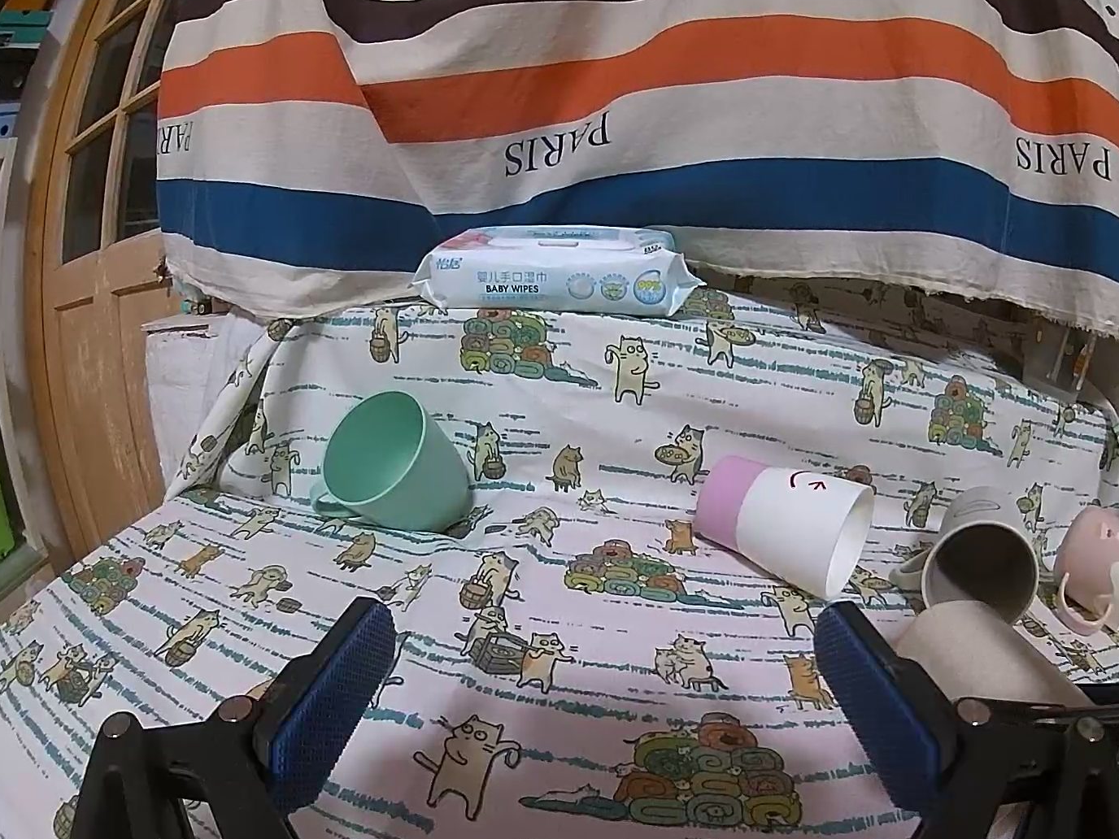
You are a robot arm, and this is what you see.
Sweeping across the image from its left edge, which of the pink-and-white cup at x=795, y=522 or the green cup at x=411, y=477 would the gripper draw level with first? Answer in JSON.
=> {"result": "the green cup"}
Between the green cup at x=411, y=477 and the pink-and-white cup at x=795, y=522, which has the larger pixel column number, counting from the image's left edge: the pink-and-white cup at x=795, y=522 or the green cup at x=411, y=477? Answer in JSON.
=> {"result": "the pink-and-white cup"}
If a curtain were drawn across the photo starting from the right edge, would the striped cloth at x=912, y=99 be hidden before the centre is? Answer in JSON.
=> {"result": "yes"}
If this photo were printed on thin paper and viewed from the printed side, on which side would the striped cloth at x=912, y=99 be: right or left? Answer in JSON.
=> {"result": "right"}
